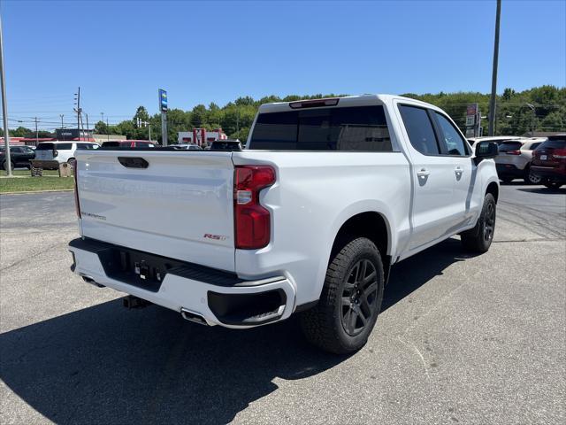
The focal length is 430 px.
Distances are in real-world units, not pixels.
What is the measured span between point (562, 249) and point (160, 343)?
609 centimetres

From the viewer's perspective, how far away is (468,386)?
9.43 ft

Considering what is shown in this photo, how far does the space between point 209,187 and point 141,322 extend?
2.03 meters

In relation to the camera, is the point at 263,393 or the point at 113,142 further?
the point at 113,142

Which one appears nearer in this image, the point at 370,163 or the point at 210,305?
the point at 210,305

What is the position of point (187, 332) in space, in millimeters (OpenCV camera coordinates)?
(-827, 1033, 3725)

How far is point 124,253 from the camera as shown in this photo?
311cm

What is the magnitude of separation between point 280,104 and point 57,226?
5682mm

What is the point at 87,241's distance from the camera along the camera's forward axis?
11.3 ft

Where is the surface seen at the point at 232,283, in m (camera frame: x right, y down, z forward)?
(-0.28, 0.39, 2.39)

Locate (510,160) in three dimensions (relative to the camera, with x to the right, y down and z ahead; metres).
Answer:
(8.62, -1.96, 16.36)

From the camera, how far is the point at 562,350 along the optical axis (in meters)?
3.37

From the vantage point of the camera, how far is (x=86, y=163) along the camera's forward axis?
11.1ft

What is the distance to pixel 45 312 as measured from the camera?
418 cm

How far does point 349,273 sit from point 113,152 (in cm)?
188

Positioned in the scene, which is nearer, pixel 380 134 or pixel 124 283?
pixel 124 283

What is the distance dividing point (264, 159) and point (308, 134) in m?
2.15

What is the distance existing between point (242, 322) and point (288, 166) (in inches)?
36.3

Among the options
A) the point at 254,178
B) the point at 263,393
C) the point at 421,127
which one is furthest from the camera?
the point at 421,127

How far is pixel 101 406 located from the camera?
2.66 metres

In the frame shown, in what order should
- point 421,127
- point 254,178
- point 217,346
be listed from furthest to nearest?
point 421,127
point 217,346
point 254,178

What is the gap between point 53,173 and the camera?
24.8 metres

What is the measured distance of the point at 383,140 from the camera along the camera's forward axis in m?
4.01
